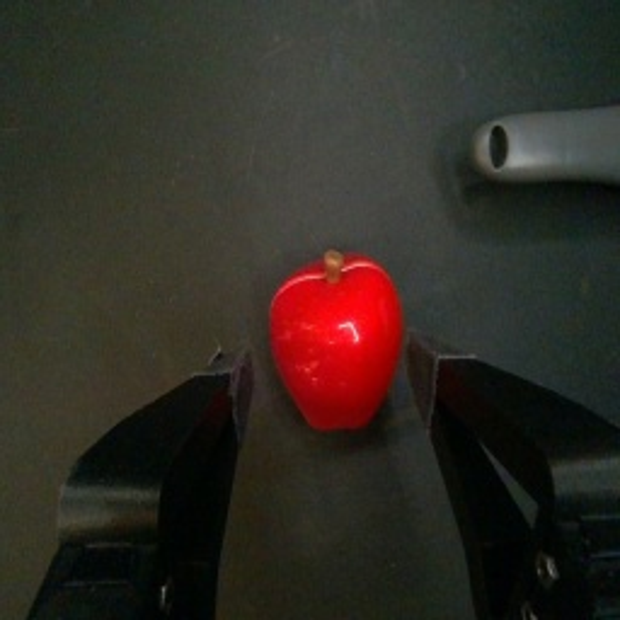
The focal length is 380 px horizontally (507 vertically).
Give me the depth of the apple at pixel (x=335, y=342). Roughly 13.7 cm.
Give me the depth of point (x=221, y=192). Roughly 18.0 cm.
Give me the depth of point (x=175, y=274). Roughly 18.1 cm.
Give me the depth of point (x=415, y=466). Roughly 17.6 cm.
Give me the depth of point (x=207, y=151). Roughly 18.0 cm.
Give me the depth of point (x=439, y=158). Roughly 17.8 cm.
